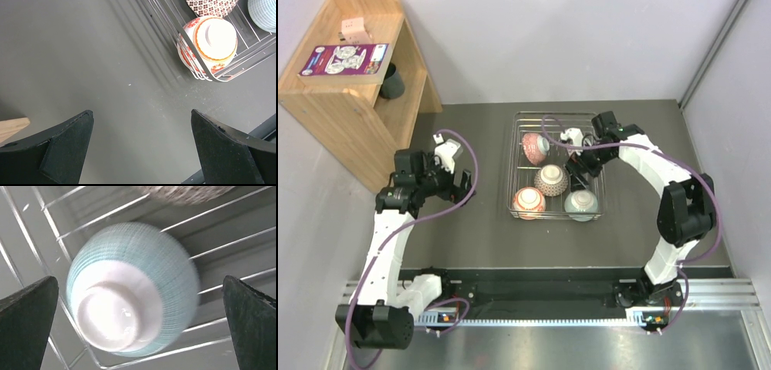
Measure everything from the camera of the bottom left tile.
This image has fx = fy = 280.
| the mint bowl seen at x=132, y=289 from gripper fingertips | 3.6 centimetres |
